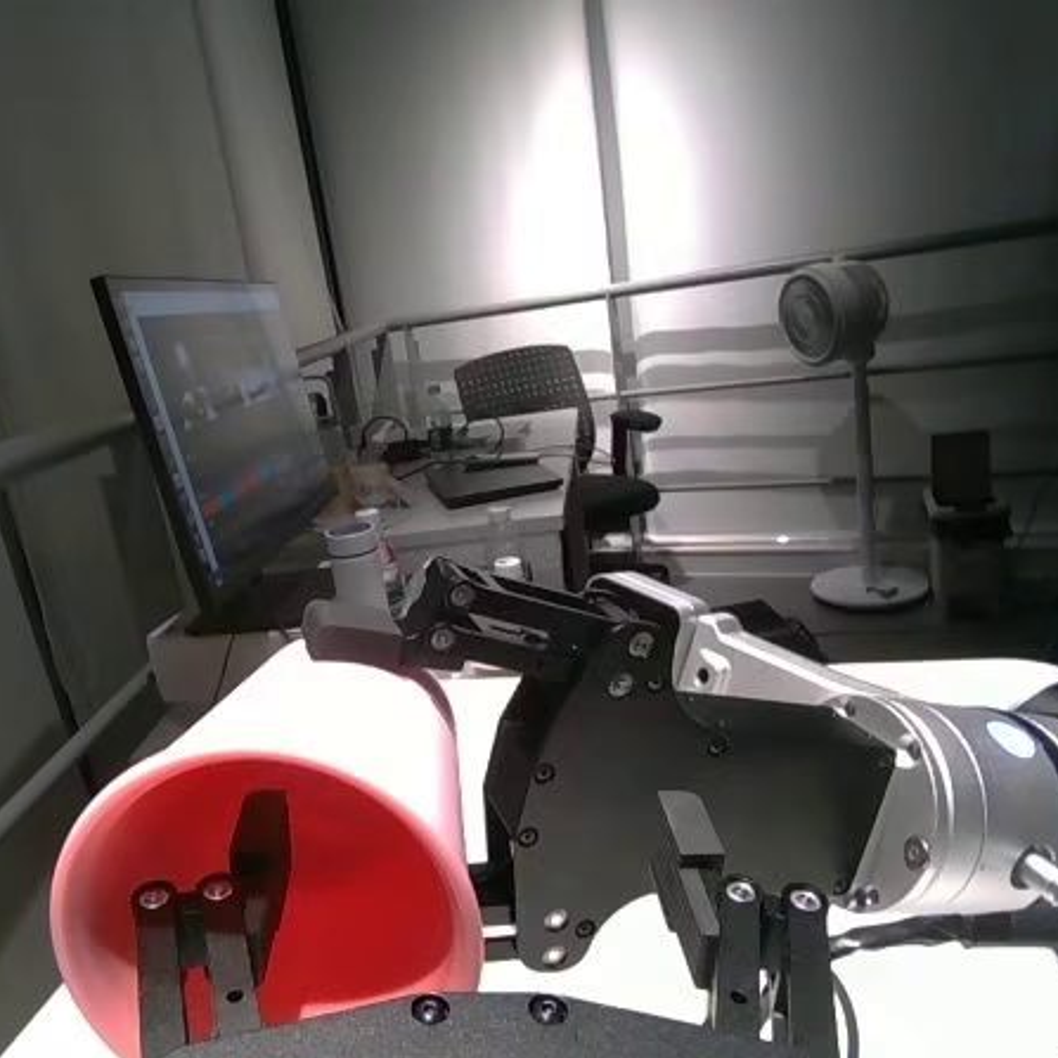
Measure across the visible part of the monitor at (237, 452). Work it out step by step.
Real size ≈ 36.7 cm
Edges: (181, 280), (271, 556)
Apparent size = √((271 - 181)² + (556 - 280)²) = 290 px
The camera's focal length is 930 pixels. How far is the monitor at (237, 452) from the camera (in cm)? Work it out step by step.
Distance from the camera = focal length × real size / apparent size = 930 × 36.7 / 290 = 117.7 cm
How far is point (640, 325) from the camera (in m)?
3.42
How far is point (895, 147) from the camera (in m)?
2.94
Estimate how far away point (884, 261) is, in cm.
307.4
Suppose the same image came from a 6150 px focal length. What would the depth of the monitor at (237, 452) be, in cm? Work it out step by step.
Distance from the camera = focal length × real size / apparent size = 6150 × 36.7 / 290 = 778.3 cm
